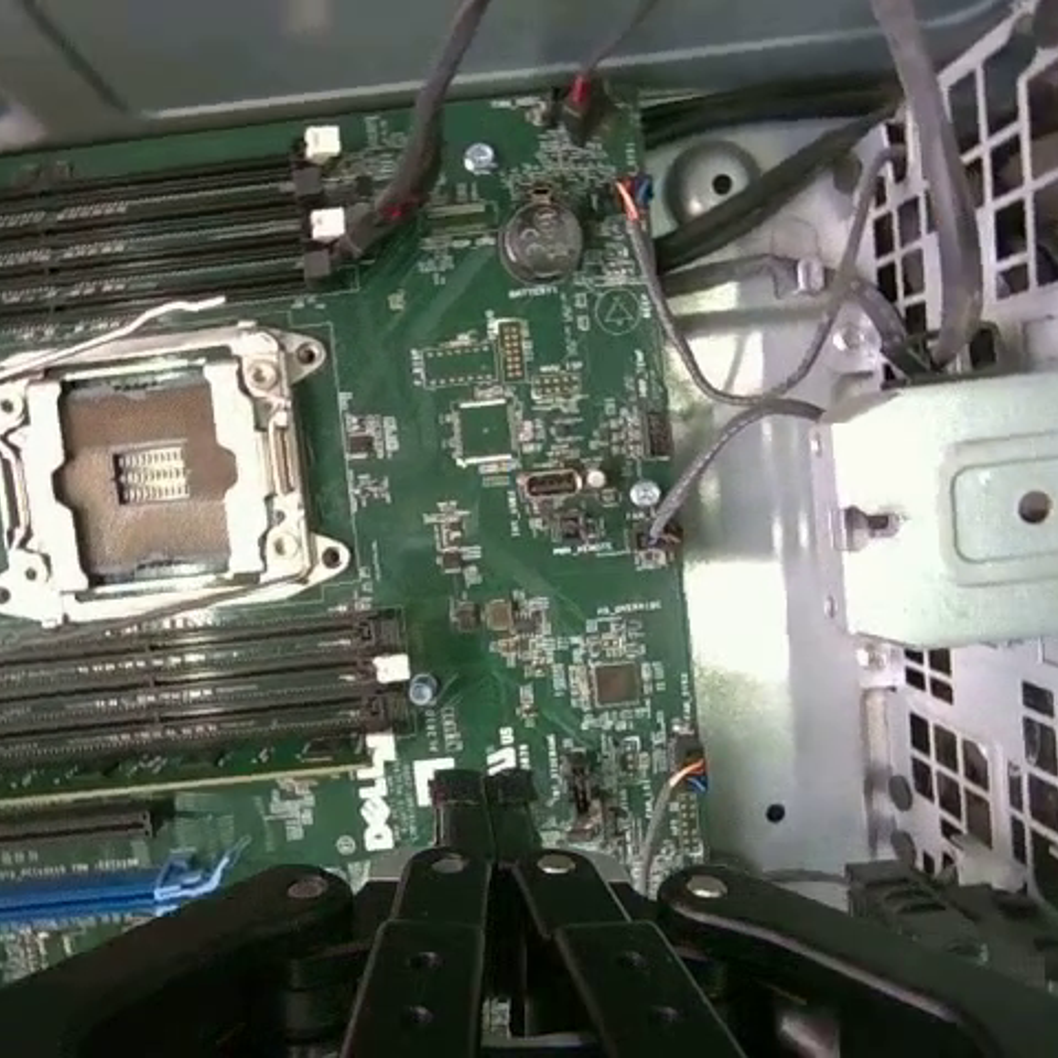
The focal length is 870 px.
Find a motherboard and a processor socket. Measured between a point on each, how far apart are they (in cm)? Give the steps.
Motherboard: pixel (173, 530), depth ~ 23.9 cm
Processor socket: pixel (148, 463), depth ~ 23.9 cm
Offset across the image ~ 1.9 cm
Depth offset = 23.9 - 23.9 = 0.0 cm
Straight-line distance = sqrt(offset across the image**2 + depth offset**2) = sqrt(1.9**2 + 0.0**2) = 1.9 cm
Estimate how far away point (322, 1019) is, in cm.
9.5
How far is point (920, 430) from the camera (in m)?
0.156
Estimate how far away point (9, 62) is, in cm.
19.5
